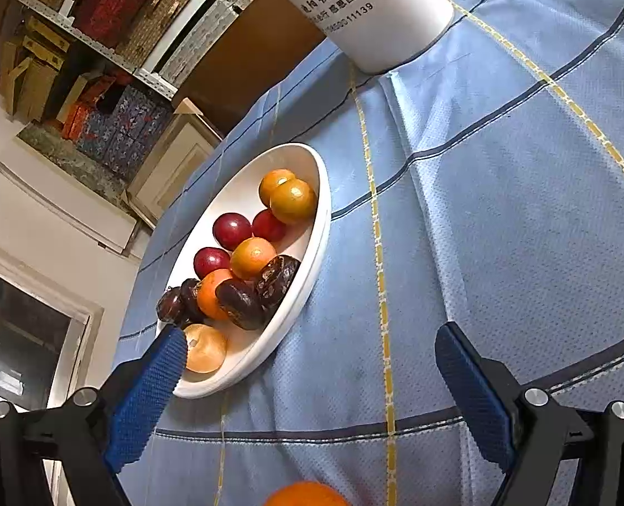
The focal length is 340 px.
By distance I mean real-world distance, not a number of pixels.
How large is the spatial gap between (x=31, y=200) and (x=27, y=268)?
31.6 cm

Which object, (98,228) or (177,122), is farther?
(98,228)

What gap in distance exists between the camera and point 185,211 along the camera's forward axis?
2.089 feet

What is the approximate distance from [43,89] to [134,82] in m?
0.52

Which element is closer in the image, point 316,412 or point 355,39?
point 316,412

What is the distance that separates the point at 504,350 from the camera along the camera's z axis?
130 millimetres

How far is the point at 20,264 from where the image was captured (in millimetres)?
1052

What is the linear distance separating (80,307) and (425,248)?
5.032 ft

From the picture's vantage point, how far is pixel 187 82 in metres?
1.11

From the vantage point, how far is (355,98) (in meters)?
0.34

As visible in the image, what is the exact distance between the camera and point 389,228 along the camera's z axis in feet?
0.72

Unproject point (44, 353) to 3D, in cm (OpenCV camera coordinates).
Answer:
(-136.9, 54.2, 129.6)

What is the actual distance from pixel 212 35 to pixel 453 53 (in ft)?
3.56

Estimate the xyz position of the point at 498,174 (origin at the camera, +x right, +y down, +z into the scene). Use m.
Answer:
(0.107, -0.044, 0.171)

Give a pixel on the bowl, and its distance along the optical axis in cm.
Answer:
[305, 278], 20.7 cm

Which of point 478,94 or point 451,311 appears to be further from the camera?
point 478,94

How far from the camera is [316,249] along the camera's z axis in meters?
0.21

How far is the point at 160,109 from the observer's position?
4.155 ft
